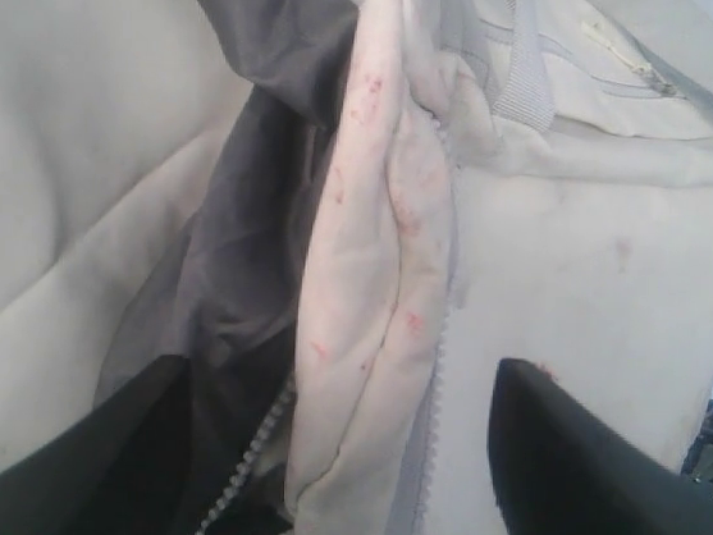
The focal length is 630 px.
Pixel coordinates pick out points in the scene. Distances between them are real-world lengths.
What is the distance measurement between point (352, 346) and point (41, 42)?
0.365 ft

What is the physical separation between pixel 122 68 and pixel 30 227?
0.051 metres

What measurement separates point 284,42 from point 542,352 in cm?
16.4

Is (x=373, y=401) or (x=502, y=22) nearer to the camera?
(x=373, y=401)

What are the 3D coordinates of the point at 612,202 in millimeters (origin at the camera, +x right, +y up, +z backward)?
(98, 25, -245)

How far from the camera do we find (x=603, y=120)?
245mm

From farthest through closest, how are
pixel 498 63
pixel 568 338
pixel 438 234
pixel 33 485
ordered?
1. pixel 568 338
2. pixel 498 63
3. pixel 438 234
4. pixel 33 485

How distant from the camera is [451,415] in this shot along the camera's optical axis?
0.221 m

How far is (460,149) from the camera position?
19.5 cm

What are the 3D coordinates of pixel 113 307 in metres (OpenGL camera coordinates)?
(-0.066, -0.011, -0.172)

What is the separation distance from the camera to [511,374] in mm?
111

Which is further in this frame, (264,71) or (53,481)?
(264,71)

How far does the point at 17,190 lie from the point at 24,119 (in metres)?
0.018

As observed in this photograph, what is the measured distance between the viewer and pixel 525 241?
0.756 ft

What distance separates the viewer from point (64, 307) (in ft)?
0.534

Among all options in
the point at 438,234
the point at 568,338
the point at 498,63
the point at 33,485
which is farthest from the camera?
the point at 568,338

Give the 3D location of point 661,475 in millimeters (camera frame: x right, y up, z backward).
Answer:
(38, -26, -83)

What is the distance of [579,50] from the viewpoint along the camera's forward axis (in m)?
0.293

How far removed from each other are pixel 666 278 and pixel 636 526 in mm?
236

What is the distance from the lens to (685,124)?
0.935 ft

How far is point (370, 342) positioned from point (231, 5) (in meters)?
0.082

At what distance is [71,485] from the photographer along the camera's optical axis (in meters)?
0.074
